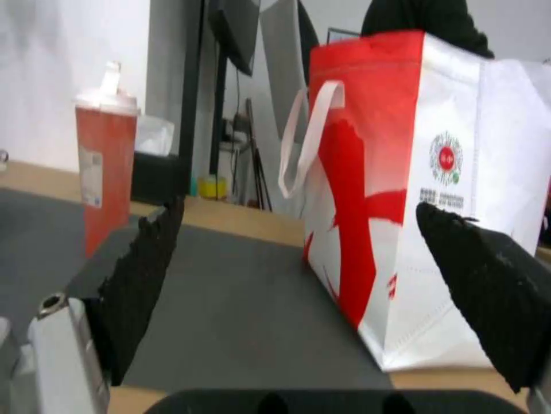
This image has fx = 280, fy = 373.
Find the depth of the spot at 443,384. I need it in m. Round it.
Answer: about 0.31 m
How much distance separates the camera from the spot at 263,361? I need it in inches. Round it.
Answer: about 12 in
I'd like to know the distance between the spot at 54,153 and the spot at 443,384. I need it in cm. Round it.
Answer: about 106 cm
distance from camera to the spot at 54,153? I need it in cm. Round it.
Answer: about 85 cm
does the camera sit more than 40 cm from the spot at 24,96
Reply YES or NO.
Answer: YES
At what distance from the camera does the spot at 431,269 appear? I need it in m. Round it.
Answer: about 0.30 m
